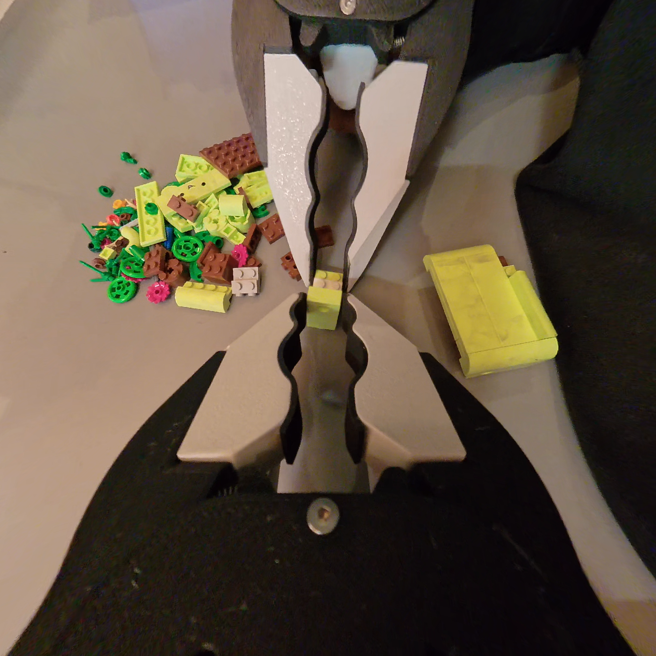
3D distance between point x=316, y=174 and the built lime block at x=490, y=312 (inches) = 5.6
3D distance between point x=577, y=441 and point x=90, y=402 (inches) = 10.3
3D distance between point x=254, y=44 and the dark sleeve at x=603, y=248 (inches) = 7.0
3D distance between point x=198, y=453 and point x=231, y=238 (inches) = 5.8
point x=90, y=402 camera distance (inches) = 6.4
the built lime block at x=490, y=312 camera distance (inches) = 5.0
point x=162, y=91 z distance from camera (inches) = 9.3
